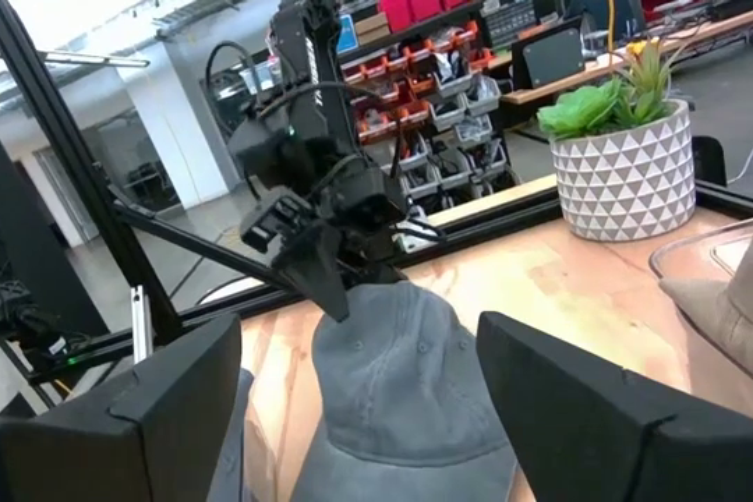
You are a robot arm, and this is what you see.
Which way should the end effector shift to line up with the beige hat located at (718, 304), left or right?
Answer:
right
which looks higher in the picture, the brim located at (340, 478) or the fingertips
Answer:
the fingertips
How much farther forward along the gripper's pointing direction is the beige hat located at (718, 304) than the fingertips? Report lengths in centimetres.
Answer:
about 9.8 cm
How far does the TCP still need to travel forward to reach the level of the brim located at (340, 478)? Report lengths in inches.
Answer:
about 5.8 in
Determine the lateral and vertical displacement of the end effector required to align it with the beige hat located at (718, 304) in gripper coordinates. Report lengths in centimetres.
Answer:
right by 18.8 cm; down by 4.4 cm
